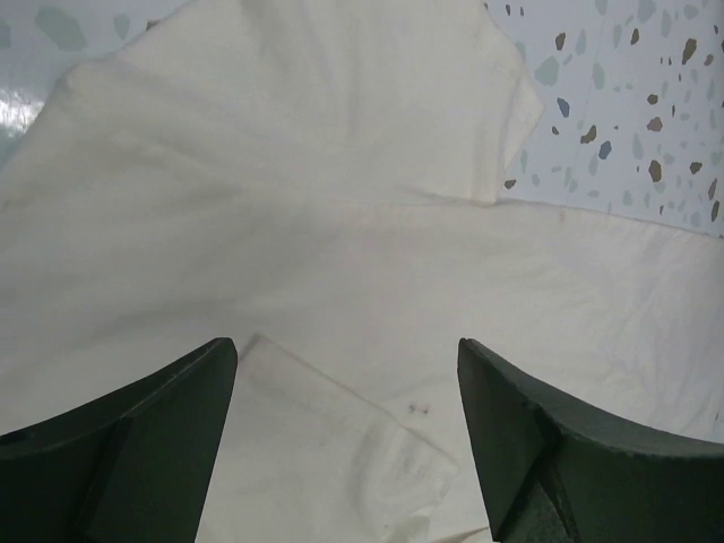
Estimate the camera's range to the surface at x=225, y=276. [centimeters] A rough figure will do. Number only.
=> 22
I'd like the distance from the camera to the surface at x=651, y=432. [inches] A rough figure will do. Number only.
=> 3
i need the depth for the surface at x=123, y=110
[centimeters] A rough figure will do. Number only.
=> 19
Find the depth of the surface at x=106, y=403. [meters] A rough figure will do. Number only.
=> 0.09
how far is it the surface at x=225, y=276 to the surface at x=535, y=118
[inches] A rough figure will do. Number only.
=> 9
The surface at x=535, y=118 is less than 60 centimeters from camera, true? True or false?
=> True.
